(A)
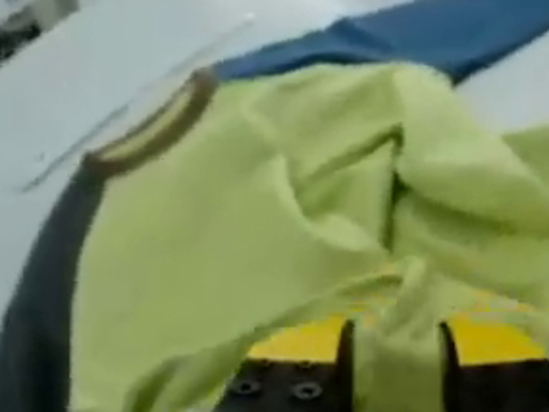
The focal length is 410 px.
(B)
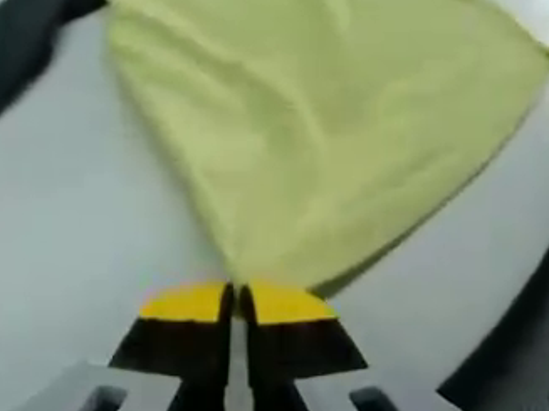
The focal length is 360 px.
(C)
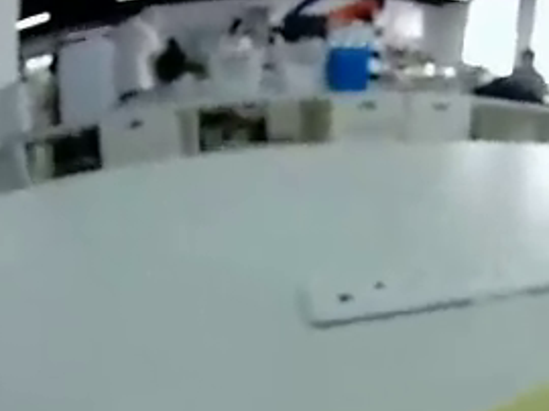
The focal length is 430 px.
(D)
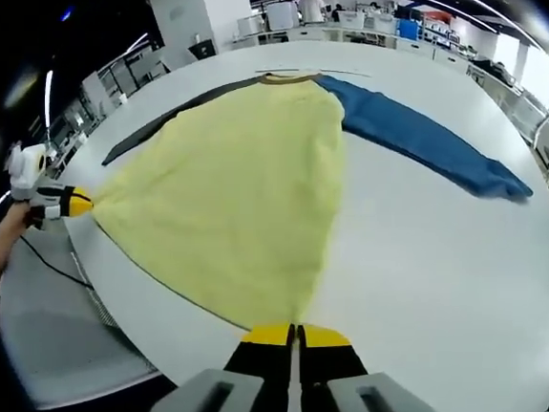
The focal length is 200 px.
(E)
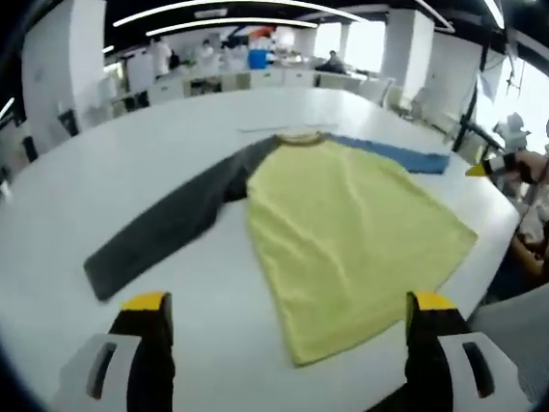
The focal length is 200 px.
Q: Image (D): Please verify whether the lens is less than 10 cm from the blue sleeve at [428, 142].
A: nope
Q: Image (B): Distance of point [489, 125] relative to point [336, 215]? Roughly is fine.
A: 14 cm
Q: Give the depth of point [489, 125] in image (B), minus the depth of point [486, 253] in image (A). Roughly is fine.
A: 5 cm
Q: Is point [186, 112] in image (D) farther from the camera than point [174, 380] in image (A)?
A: yep
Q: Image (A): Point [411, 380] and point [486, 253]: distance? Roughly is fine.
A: 7 cm
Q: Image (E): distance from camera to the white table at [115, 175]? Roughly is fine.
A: 36 cm
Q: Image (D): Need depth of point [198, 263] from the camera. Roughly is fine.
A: 16 cm
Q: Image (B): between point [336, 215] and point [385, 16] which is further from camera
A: point [385, 16]
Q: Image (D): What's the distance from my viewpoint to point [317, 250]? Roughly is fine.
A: 14 cm
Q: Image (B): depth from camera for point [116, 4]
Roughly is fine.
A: 20 cm
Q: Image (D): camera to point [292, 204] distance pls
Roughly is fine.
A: 17 cm
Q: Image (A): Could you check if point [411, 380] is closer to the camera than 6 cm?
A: nope
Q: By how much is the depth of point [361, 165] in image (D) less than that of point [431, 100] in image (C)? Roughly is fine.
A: 203 cm
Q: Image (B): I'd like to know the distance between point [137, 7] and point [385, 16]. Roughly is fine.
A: 19 cm
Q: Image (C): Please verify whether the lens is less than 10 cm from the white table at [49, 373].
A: nope
